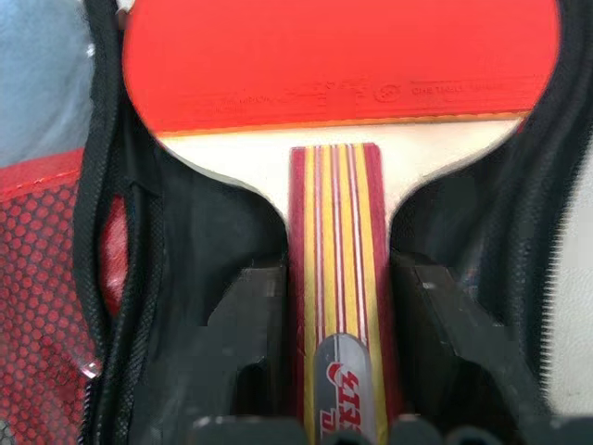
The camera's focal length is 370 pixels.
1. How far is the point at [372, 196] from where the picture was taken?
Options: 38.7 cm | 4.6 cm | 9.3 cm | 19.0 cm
9.3 cm
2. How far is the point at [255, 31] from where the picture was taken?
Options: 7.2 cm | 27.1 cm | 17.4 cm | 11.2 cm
11.2 cm
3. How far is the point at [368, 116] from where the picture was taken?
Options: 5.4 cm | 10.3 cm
10.3 cm
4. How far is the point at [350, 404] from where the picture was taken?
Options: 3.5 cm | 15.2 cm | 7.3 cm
7.3 cm
